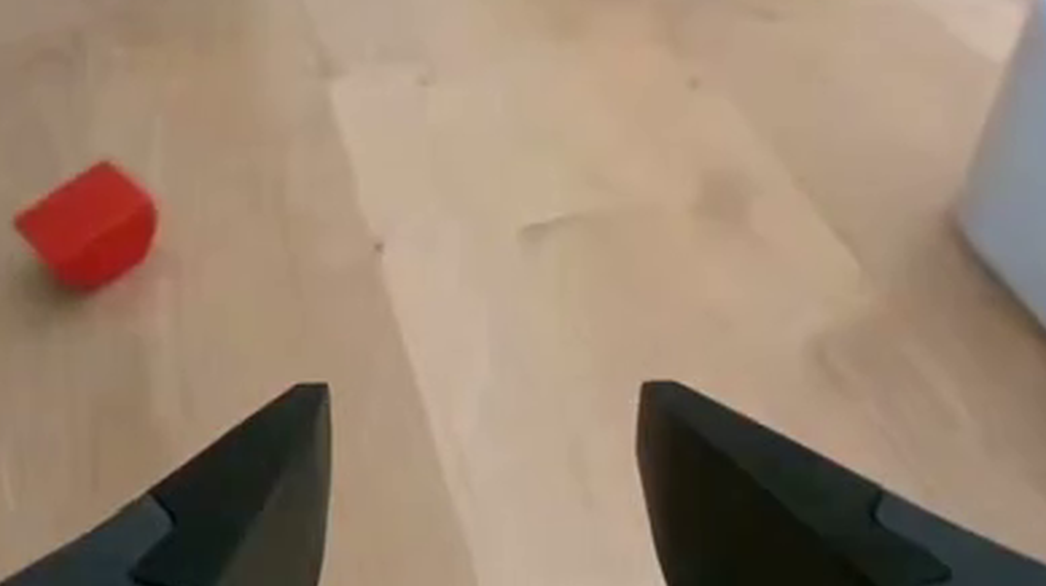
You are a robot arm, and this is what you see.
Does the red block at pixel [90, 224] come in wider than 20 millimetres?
Yes.
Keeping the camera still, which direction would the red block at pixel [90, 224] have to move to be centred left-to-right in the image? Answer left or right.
Right.
